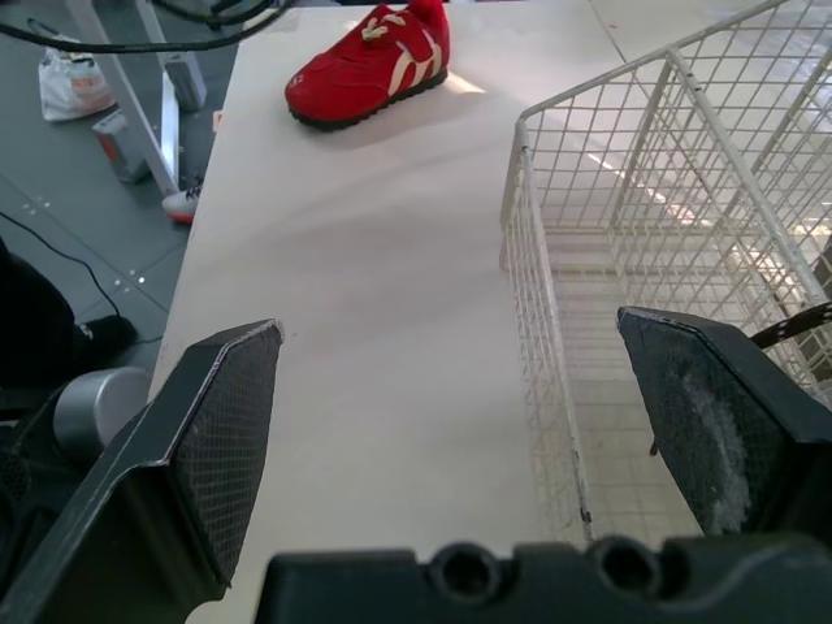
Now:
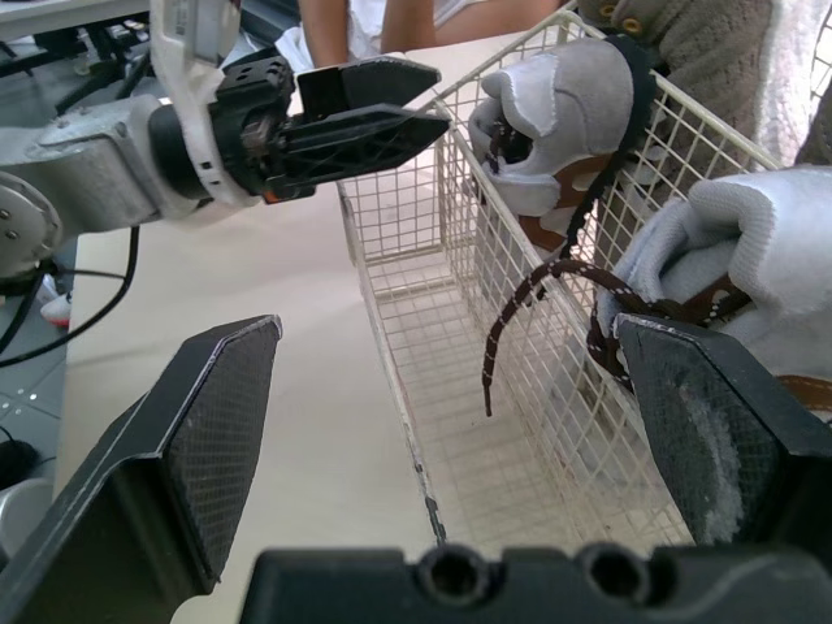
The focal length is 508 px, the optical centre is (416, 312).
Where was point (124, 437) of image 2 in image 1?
on the gripper
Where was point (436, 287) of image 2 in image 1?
[592, 275]
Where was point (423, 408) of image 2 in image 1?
[555, 412]
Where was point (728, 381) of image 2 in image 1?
on the gripper
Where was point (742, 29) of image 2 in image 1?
out of view
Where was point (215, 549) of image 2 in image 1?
on the gripper
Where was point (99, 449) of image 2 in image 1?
on the gripper
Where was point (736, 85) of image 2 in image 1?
out of view
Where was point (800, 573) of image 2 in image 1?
on the gripper
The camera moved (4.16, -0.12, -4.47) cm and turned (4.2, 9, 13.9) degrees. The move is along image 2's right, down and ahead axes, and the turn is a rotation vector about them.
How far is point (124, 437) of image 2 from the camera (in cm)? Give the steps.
Same point in image 1: it moves with the camera, so can't triangulate
Depth by eye: about 6.1 cm
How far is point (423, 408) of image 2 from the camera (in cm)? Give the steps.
Same point in image 1: (555, 412)
Lens distortion: small
Corrected for the turn = (555, 412) rotated by (-4.2, -9, -13.9) degrees = (498, 421)
Disparity in x = 498 - 423 = 75 px
Pixels from centre = 498 - 416 = 82 px
Depth = (focal length * move right - pixels from centre * move ahead) / disparity = (508 * 4.16 - 82 * (-4.47)) / 75 = (2113.28 - (-366.54)) / 75 = 2479.82 / 75 = 33.1 cm
